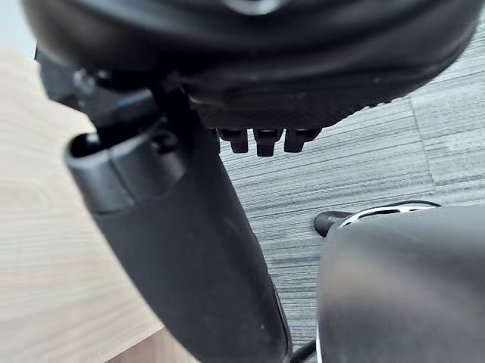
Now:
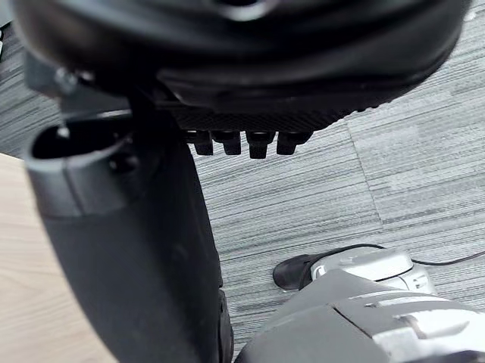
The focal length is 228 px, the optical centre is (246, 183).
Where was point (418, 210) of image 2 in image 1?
[476, 173]
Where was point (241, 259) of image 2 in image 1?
[278, 216]
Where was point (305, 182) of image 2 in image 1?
[352, 140]
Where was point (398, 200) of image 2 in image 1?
[455, 162]
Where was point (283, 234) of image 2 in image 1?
[324, 192]
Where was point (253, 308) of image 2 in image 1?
[289, 262]
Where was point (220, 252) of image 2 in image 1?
[257, 209]
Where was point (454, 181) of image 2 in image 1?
out of view
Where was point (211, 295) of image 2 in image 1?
on the gripper
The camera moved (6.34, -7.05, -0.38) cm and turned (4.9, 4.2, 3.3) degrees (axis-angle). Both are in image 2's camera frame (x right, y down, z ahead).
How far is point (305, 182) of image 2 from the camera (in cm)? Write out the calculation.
Same point in image 1: (352, 140)
Lens distortion: small
Corrected for the turn = (352, 140) rotated by (-4.9, -4.2, -3.3) degrees = (329, 156)
Disparity in y = 156 − 182 = -26 px
Pixels from centre = 156 − 183 = -27 px
Depth = (focal length × move down − pixels from centre × move ahead) ÷ disparity = (228 × (-7.05) − (-27) × (-0.38)) ÷ (-26) = (-1607.4 − 10.26) ÷ (-26) = -1617.66 ÷ (-26) = 62.2 cm
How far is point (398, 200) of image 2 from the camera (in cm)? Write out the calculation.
Same point in image 1: (455, 162)
Lens distortion: small
Corrected for the turn = (455, 162) rotated by (-4.9, -4.2, -3.3) degrees = (424, 171)
Disparity in y = 171 − 200 = -29 px
Pixels from centre = 171 − 183 = -12 px
Depth = (focal length × move down − pixels from centre × move ahead) ÷ disparity = (228 × (-7.05) − (-12) × (-0.38)) ÷ (-29) = (-1607.4 − 4.56) ÷ (-29) = -1611.96 ÷ (-29) = 55.6 cm
